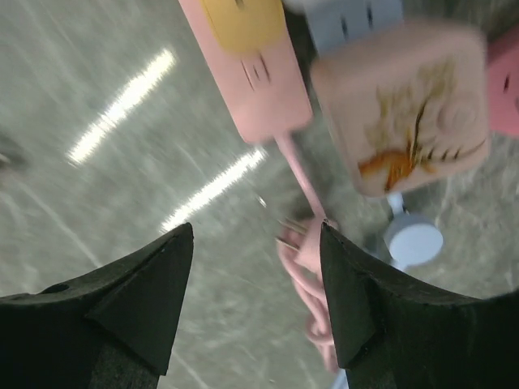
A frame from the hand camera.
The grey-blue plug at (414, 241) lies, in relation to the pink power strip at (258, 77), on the right side of it in the image.
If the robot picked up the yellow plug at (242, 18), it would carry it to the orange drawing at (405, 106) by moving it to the right in the frame.
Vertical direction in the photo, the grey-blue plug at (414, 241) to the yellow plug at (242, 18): up.
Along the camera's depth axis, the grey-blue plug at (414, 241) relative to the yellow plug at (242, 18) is farther.
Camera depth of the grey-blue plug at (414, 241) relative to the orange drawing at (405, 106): farther.
